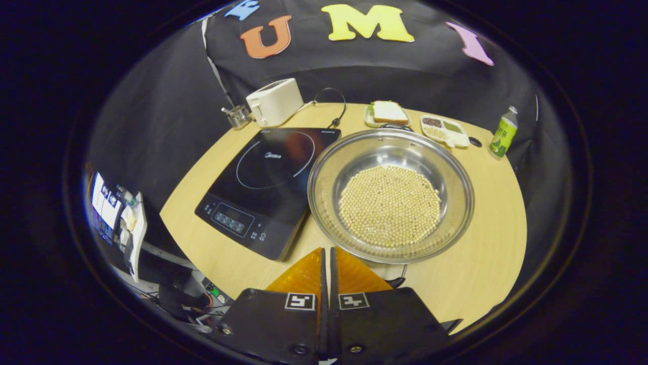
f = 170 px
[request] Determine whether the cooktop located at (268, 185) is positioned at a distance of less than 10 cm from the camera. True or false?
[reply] false
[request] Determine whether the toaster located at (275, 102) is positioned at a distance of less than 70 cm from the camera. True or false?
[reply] true
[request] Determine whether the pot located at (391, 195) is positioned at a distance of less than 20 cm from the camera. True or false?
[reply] false
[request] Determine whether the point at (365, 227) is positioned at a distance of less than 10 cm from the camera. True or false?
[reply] false
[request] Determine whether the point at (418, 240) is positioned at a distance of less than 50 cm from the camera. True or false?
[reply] true
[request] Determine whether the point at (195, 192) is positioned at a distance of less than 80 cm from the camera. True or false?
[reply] true
